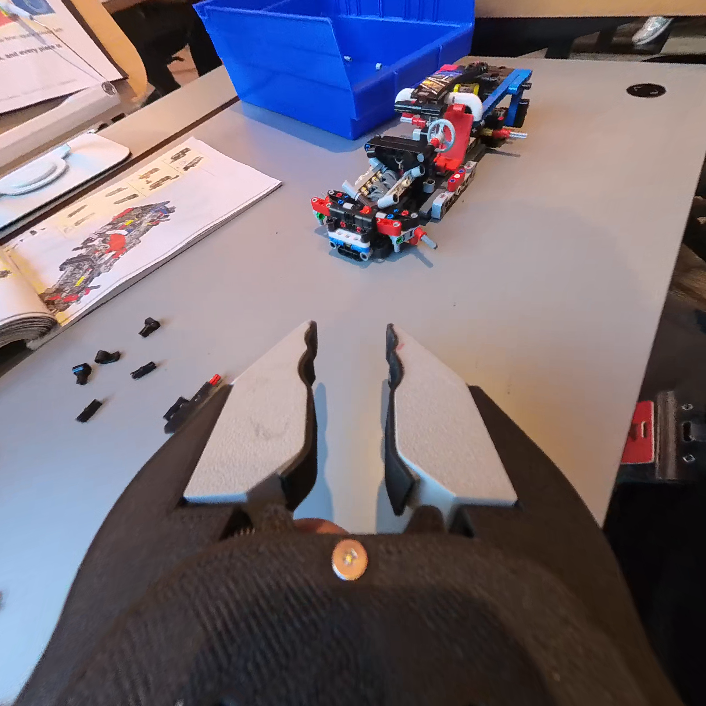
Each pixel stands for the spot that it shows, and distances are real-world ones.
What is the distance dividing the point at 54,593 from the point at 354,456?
16.6 cm

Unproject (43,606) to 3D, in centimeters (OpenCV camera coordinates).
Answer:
(-15.5, 12.7, 14.8)

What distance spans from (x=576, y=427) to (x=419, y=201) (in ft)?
0.679

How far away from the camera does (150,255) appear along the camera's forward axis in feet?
0.922

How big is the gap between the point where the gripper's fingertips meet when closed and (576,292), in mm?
163

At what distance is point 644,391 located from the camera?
8.34 inches

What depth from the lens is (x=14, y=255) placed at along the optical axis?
1.019 feet

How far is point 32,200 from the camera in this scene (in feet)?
1.238

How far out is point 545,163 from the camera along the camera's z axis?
28.0cm

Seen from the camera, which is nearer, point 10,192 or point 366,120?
point 366,120

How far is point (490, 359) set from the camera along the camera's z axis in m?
0.185

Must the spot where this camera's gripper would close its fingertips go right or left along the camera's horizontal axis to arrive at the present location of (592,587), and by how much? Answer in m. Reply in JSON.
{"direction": "right", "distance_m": 0.041}

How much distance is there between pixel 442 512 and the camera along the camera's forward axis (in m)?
0.064

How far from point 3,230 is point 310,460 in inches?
20.62

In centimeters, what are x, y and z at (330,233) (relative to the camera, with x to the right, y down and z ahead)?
(-1.8, -9.7, 24.0)

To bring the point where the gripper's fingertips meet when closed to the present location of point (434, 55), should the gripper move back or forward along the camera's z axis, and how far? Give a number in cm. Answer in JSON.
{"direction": "forward", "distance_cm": 18.7}

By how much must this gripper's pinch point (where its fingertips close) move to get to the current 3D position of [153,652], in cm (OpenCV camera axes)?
(-2.7, 5.6, -11.2)

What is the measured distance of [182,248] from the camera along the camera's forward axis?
0.284 meters

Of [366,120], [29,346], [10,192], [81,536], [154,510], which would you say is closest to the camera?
[154,510]

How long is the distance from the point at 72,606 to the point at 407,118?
1.365ft

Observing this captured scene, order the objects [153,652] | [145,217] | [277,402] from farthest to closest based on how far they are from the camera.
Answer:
[145,217], [277,402], [153,652]

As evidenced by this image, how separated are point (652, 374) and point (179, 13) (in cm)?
241.4

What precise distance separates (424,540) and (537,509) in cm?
2.7

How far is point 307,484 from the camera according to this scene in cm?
7.6

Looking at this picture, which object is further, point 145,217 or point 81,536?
point 145,217

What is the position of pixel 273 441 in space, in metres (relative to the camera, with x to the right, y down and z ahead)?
(-0.020, 0.022, 0.075)

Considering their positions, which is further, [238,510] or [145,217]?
[145,217]
